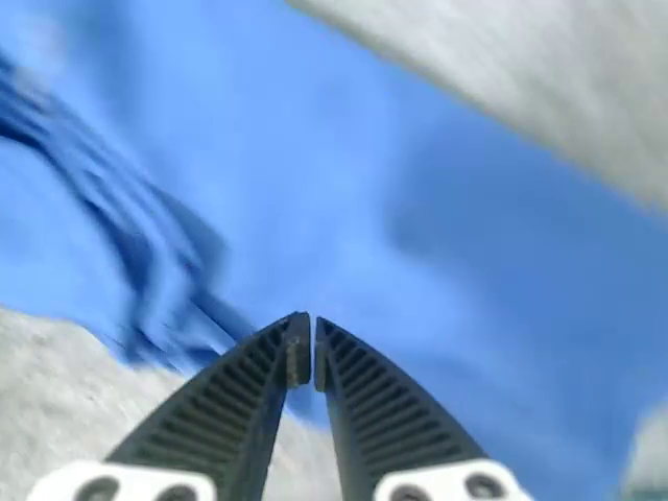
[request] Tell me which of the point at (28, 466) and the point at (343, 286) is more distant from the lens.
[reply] the point at (28, 466)
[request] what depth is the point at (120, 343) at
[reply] about 194 mm
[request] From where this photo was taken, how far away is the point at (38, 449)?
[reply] about 222 mm
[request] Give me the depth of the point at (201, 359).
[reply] about 198 mm
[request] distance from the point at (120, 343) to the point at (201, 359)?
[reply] about 33 mm
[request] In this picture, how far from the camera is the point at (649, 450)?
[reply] about 219 mm
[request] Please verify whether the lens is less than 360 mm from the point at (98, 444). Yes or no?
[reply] yes
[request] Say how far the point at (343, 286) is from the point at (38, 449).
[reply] about 170 mm
